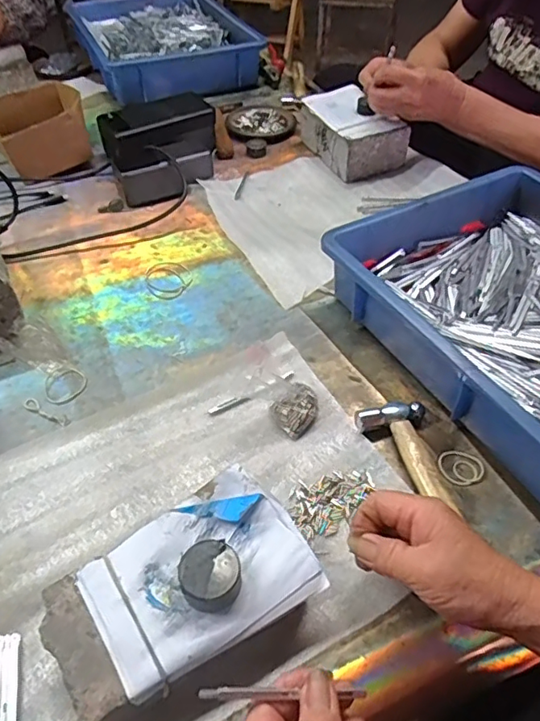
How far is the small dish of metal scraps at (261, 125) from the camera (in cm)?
89.7
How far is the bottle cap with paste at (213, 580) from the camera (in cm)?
34.6
